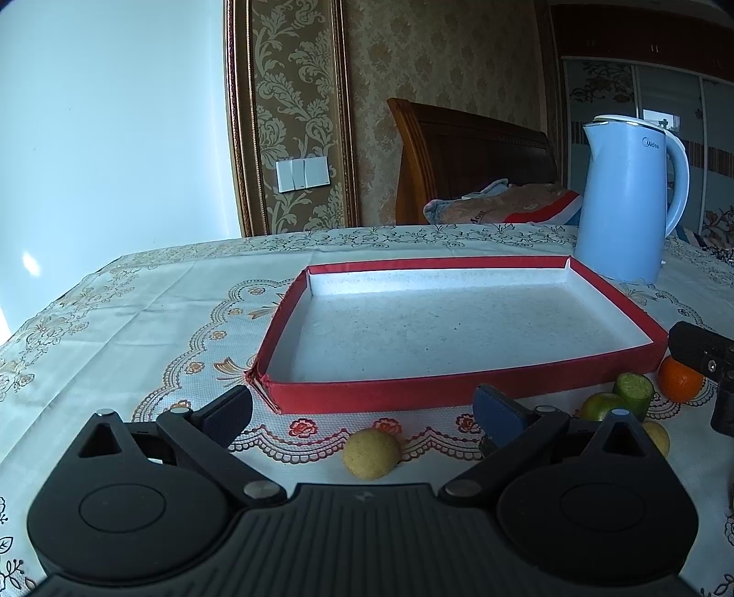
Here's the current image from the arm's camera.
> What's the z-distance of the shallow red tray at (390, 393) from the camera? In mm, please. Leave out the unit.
202
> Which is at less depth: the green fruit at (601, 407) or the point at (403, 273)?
green fruit at (601, 407)
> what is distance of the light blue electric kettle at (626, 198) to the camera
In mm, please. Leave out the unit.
349
